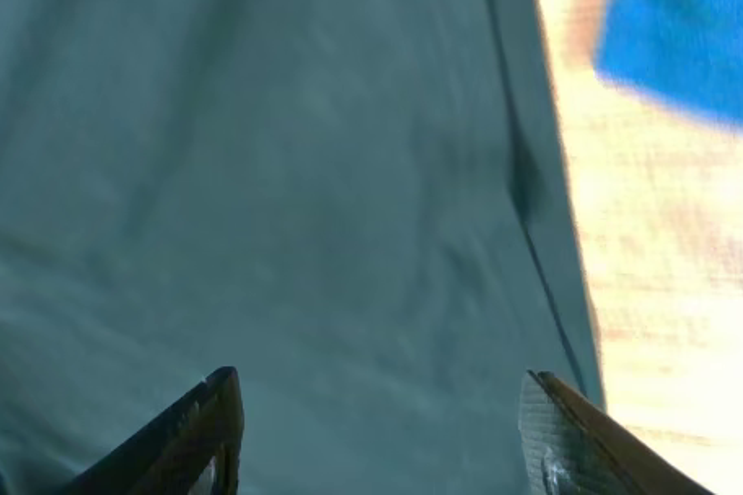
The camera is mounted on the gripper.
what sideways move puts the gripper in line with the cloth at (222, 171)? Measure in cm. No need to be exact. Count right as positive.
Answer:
-8
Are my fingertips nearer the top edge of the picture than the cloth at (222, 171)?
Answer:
no
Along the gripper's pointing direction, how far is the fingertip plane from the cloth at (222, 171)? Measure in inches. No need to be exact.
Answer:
6
